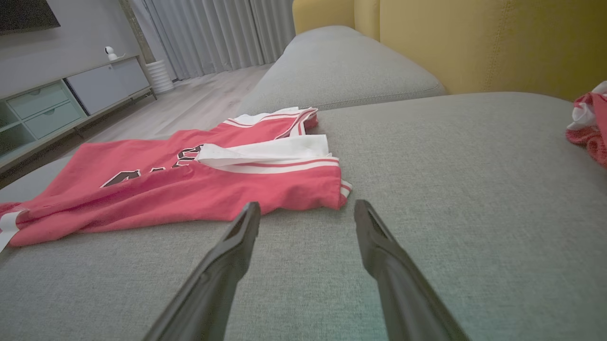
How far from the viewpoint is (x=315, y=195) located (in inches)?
7.67

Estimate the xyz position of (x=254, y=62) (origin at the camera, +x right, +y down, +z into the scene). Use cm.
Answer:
(-71.9, -185.7, 339.9)

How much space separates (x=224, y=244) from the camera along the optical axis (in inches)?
3.30

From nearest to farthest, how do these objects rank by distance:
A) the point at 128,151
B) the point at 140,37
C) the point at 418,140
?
the point at 418,140 < the point at 128,151 < the point at 140,37

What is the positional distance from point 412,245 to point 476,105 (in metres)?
0.28

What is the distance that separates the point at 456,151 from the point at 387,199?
0.10 m

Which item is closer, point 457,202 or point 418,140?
point 457,202

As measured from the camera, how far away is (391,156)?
245 mm

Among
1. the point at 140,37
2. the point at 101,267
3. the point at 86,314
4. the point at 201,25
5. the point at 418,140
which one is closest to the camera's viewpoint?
the point at 86,314

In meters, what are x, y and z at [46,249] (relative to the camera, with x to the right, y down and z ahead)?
(-0.265, 0.062, 0.228)

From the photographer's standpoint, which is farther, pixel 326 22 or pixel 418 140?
pixel 326 22

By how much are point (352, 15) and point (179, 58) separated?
2.61 meters

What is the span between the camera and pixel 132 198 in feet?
0.75

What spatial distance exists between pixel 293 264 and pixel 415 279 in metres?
0.11

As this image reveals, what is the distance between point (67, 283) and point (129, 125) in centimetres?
234.0

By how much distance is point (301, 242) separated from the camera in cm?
18.0

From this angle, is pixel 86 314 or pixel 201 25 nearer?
pixel 86 314

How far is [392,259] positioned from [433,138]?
23.6 centimetres

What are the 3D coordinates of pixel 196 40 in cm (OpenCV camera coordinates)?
(-152.1, -212.3, 326.9)

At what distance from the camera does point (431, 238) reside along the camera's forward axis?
0.544ft

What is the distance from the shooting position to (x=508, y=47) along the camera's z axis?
16.70 inches

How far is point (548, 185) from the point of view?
0.18m
